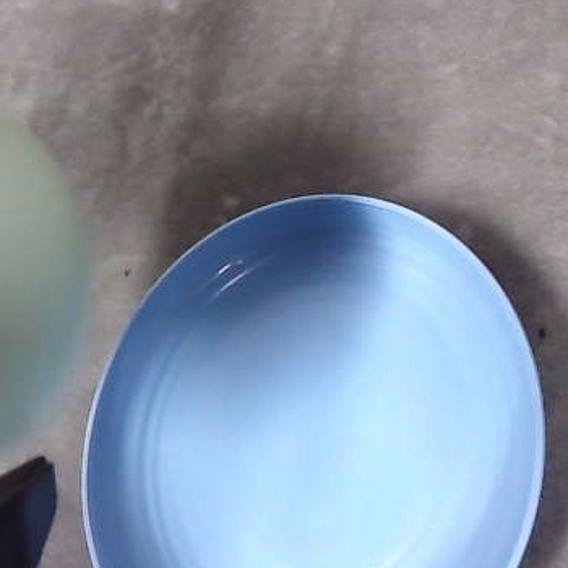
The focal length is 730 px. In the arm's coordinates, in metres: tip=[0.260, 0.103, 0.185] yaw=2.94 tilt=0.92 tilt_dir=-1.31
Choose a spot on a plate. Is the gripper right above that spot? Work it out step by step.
Plate: at (310, 565)
Spot straight below the gripper: (560, 561)
Gap right in the image ≈ -0.094 m
Gap up in the image ≈ 0.001 m
Image right, in the arm's axes = (cos(yaw), sin(yaw)) = (cos(2.94), sin(2.94)) = (-0.980, 0.200)
Image up, in the arm's axes = (-sin(yaw), cos(yaw)) = (-0.200, -0.980)
Move = gap right · image right + gap up · image up = -0.094 · (-0.980, 0.200) + 0.001 · (-0.200, -0.980) = (0.092, -0.020) m
New position = tip + move = (0.260, 0.103) + (0.092, -0.020) = (0.352, 0.083) m
Distance to move = √(0.092² + (-0.020)²) = 0.094 m
Lined up (within 0.02 m)? 0.094 ≥ 0.02, so no
